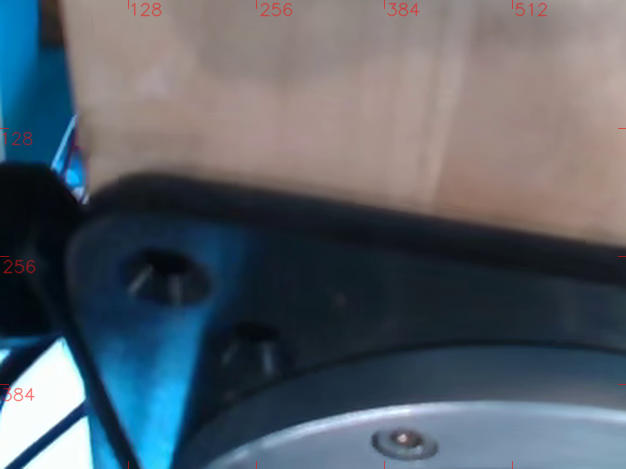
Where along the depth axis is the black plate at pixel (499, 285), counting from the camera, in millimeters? Depth: 136 millimetres.
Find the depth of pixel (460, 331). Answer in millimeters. The depth is 140 millimetres.
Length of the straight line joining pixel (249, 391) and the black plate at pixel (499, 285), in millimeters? approx 38 millimetres
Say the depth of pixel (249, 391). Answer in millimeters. 150 millimetres from the camera.
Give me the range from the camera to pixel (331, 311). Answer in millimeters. I'd say 144 millimetres.
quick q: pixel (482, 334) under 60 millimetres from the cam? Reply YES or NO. NO
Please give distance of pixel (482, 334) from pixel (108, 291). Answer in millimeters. Roughly 50 millimetres in a straight line.
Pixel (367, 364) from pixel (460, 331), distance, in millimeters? Around 12 millimetres.
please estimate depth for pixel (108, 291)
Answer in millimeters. Depth: 149 millimetres.
